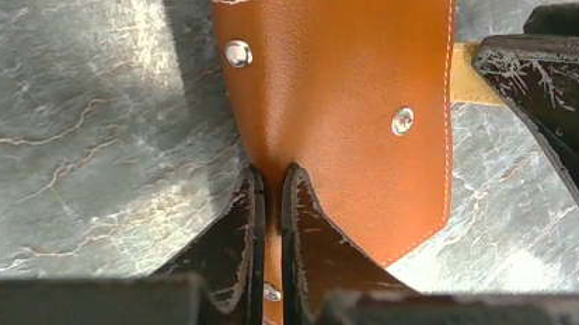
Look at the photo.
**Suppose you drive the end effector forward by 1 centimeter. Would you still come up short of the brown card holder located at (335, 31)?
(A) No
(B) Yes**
(B)

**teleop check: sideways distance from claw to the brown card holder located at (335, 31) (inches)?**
0.6 inches right

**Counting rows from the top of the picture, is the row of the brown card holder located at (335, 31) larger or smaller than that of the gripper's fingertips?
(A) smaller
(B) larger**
(A)

